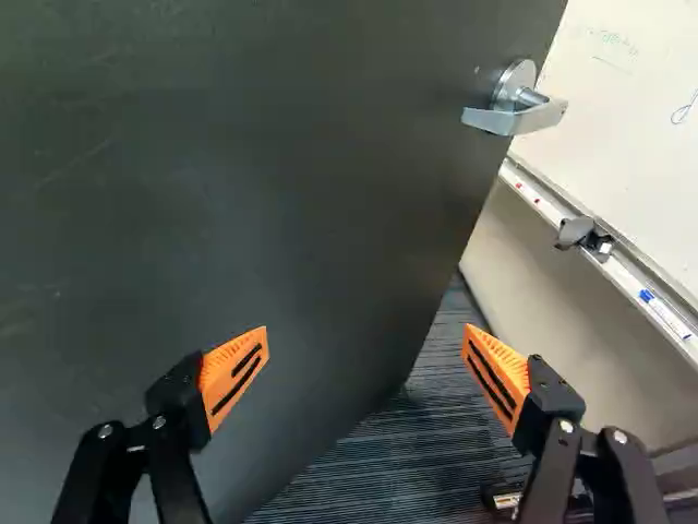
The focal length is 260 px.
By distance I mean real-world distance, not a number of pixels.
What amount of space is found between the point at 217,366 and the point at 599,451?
0.563 feet

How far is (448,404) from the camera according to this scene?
1.027 meters

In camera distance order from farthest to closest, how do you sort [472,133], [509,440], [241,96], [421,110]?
[509,440] → [472,133] → [421,110] → [241,96]

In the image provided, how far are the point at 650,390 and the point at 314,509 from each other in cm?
102.1

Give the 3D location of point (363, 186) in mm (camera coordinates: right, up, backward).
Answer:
(7, 97, -285)

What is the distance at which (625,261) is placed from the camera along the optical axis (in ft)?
2.084

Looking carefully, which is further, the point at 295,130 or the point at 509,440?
the point at 509,440

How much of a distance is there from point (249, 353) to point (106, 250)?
125 millimetres

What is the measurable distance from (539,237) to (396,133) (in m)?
1.060

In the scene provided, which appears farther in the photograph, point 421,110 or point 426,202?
point 426,202

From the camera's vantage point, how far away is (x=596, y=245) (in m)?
0.684

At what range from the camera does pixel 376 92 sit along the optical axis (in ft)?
0.748

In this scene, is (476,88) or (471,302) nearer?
(476,88)

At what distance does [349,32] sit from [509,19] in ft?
0.687

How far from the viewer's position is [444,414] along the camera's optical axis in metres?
1.001

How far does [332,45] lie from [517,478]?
48.72 inches

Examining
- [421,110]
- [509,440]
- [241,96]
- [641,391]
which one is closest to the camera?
[241,96]

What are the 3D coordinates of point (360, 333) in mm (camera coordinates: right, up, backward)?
(5, -116, -510)

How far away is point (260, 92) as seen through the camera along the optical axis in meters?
0.177

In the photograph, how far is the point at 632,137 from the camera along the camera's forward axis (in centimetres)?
60.6

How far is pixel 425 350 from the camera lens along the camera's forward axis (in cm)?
118.5

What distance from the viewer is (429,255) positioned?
1.626 feet

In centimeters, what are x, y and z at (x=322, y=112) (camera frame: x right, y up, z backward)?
(-2.9, 13.2, -21.1)
